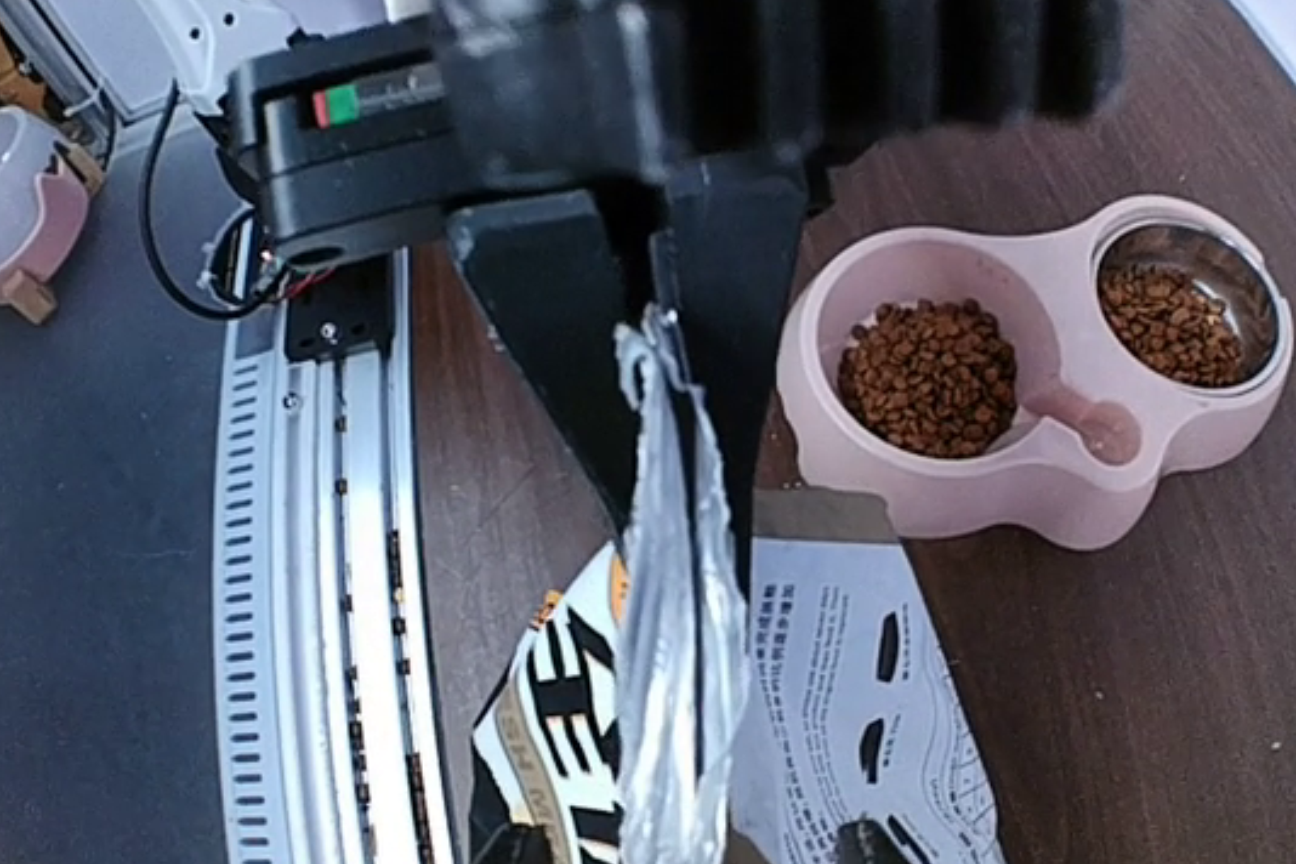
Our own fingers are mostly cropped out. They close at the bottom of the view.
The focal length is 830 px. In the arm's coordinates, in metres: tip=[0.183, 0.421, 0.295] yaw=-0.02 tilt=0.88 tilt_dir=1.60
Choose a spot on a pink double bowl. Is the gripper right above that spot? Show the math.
Pink double bowl: pixel (1105, 425)
Spot straight below the gripper: (690, 859)
Offset right in the picture ≈ 0.190 m
Offset up in the picture ≈ 0.164 m
Picture right, in the arm's axes = (cos(yaw), sin(yaw)) = (cos(-0.02), sin(-0.02)) = (1.000, -0.020)
Picture up, in the arm's axes = (-sin(yaw), cos(yaw)) = (0.020, 1.000)
Move = offset right × picture right + offset up × picture up = 0.190 × (1.000, -0.020) + 0.164 × (0.020, 1.000) = (0.193, 0.160) m
Target = tip + move = (0.183, 0.421) + (0.193, 0.160) = (0.376, 0.581) m
Length of the move = √(0.193² + 0.160²) = 0.251 m
Lined up (within 0.02 m)? 0.251 ≥ 0.02, so no
